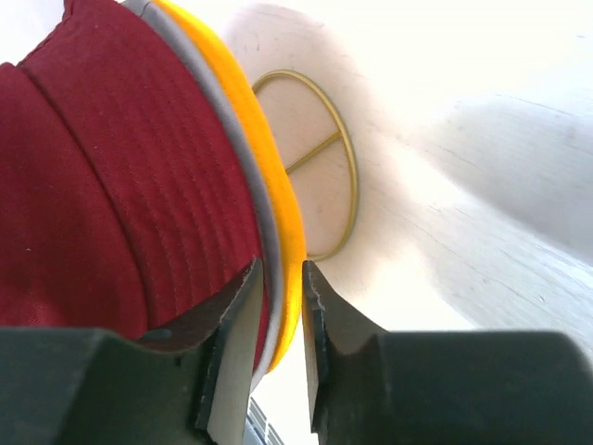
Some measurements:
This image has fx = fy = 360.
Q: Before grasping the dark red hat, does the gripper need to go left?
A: yes
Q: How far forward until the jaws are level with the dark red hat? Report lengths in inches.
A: 0.2
